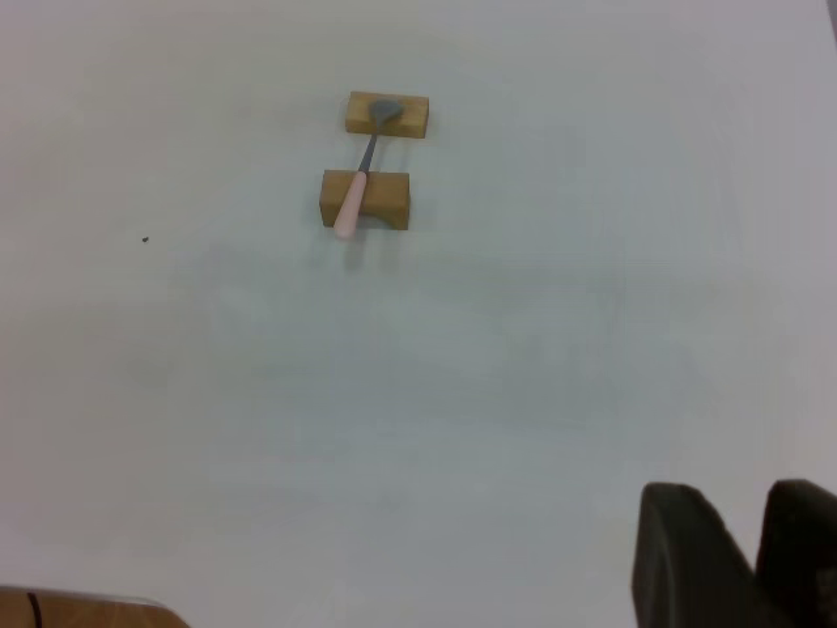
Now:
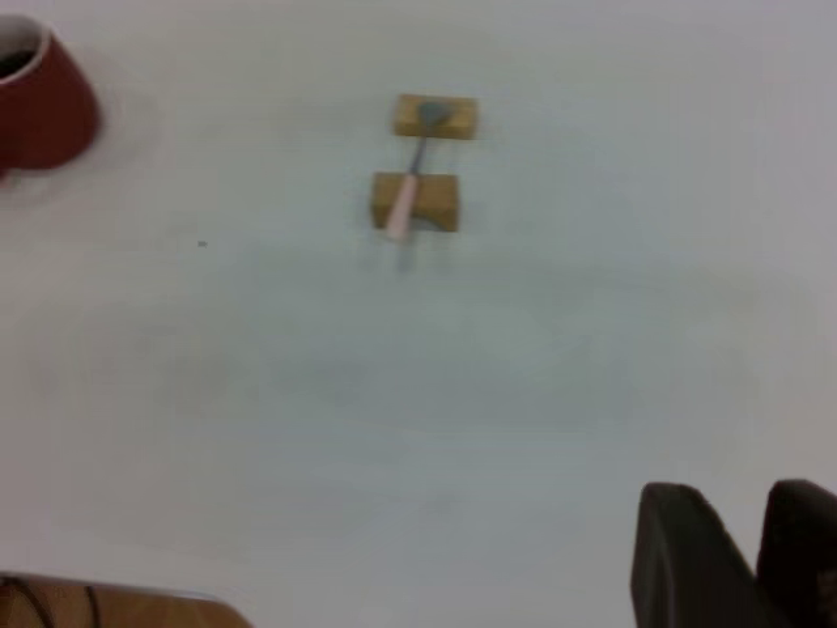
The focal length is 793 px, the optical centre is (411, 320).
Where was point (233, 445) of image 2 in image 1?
[178, 447]
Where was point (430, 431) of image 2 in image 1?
[379, 430]
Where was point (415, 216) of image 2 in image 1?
[365, 214]
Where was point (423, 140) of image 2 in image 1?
[373, 138]
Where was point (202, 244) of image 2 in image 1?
[147, 241]
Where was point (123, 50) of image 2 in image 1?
[67, 43]
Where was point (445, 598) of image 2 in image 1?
[392, 598]
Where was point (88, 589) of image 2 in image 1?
[29, 595]
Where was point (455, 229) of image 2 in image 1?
[406, 227]
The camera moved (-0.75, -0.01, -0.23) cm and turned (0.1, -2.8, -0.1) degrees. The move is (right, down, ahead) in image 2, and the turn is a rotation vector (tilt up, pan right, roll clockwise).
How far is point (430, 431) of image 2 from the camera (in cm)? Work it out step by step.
In image 1: (379, 430)
Lens distortion: small
Corrected for the turn = (379, 430) rotated by (-0.1, 2.8, 0.1) degrees = (418, 431)
Disparity in x = 418 - 430 = -12 px
Pixels from centre = 418 - 411 = 7 px
Depth = (focal length * move right - pixels from centre * move ahead) / disparity = (793 * (-0.75) - 7 * (-0.23)) / (-12) = (-594.75 - (-1.61)) / (-12) = -593.14 / (-12) = 49.4 cm
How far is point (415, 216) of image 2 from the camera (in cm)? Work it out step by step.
In image 1: (365, 214)
Lens distortion: small
Corrected for the turn = (365, 214) rotated by (-0.1, 2.8, 0.1) degrees = (404, 216)
Disparity in x = 404 - 415 = -11 px
Pixels from centre = 404 - 411 = -7 px
Depth = (focal length * move right - pixels from centre * move ahead) / disparity = (793 * (-0.75) - (-7) * (-0.23)) / (-11) = (-594.75 - 1.61) / (-11) = -596.36 / (-11) = 54.2 cm
